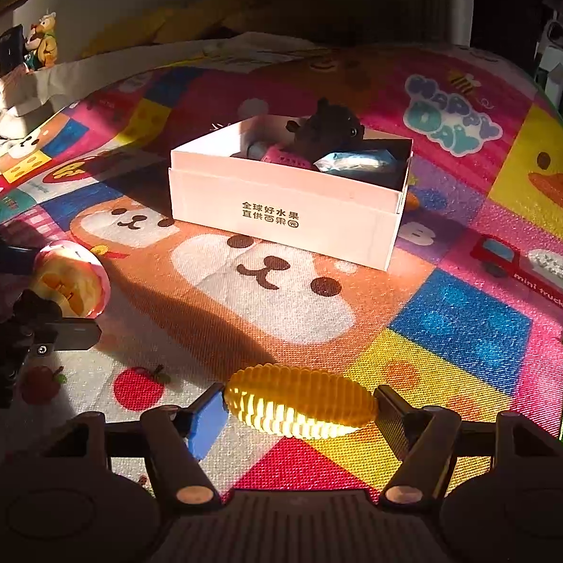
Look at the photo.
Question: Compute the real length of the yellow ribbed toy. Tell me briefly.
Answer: 55 millimeters end to end.

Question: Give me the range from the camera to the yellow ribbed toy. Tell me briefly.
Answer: 118 millimeters from the camera.

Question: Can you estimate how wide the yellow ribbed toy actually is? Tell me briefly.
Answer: 25 millimeters, roughly.

